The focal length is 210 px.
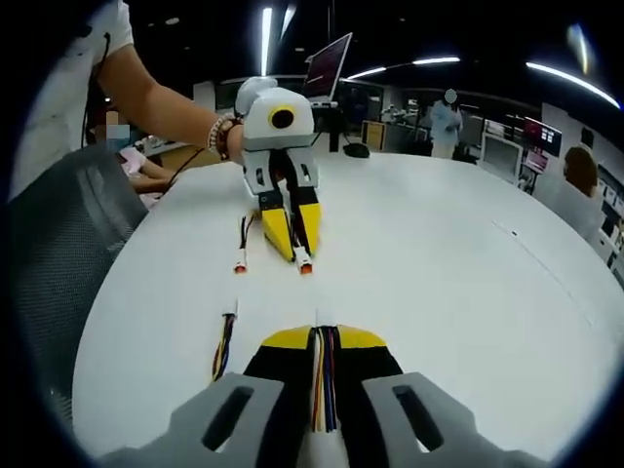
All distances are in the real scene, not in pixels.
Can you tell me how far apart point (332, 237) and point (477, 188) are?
0.47 meters

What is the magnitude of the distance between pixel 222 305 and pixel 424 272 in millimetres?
174

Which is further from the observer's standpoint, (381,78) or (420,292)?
(381,78)

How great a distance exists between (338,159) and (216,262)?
0.44 meters

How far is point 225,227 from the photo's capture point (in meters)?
0.23

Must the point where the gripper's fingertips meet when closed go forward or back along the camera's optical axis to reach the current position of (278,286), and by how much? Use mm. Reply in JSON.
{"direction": "forward", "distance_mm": 30}

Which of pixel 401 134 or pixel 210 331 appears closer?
pixel 210 331

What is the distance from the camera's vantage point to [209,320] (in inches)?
4.93

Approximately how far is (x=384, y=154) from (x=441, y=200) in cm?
36.6

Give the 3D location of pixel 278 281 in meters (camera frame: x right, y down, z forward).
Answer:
(-0.033, 0.036, 0.162)

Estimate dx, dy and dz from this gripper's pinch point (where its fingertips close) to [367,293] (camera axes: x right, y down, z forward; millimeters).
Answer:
(25, -12, 25)

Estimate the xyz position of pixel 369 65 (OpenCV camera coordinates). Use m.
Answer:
(1.302, -4.499, 3.913)

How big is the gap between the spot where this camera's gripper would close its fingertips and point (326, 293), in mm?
28

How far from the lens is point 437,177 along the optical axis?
439 mm

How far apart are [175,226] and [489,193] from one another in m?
0.67

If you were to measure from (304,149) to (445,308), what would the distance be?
0.699 feet

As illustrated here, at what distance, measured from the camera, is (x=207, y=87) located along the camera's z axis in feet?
13.63

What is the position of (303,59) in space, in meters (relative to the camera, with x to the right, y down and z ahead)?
(-0.417, -4.717, 3.976)

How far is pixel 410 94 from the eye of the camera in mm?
4130

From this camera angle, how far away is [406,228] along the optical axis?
0.23 metres

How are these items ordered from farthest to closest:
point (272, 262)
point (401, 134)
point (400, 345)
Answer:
point (401, 134) > point (272, 262) > point (400, 345)

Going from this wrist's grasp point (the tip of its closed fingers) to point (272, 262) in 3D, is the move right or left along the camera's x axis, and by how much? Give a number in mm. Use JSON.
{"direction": "left", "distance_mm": 53}

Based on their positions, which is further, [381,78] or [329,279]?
[381,78]

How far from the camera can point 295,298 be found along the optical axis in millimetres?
148

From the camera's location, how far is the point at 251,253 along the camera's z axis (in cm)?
19.0

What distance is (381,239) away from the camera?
0.701 ft

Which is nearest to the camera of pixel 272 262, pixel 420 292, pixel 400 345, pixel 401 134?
pixel 400 345
